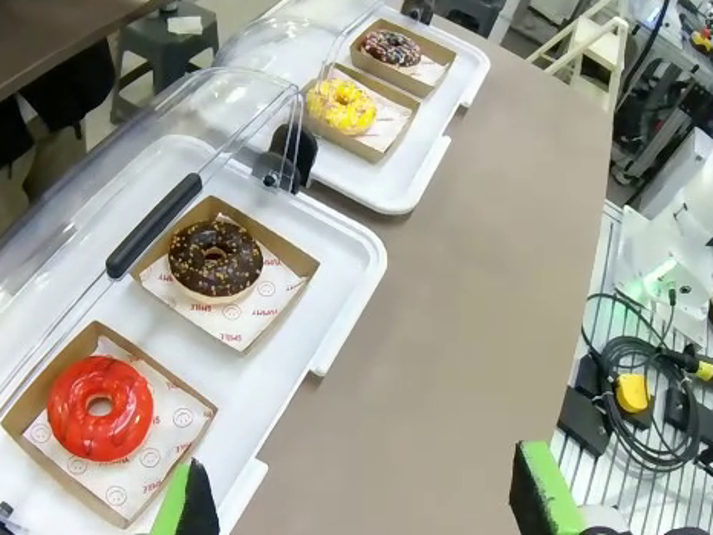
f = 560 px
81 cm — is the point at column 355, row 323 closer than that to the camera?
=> yep
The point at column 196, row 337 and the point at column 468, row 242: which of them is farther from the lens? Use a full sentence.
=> Checking the point at column 196, row 337 against the point at column 468, row 242, the farther from the camera turns out to be the point at column 468, row 242.
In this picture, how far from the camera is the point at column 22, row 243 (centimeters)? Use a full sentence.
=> The distance from the camera to the point at column 22, row 243 is 34.9 cm.
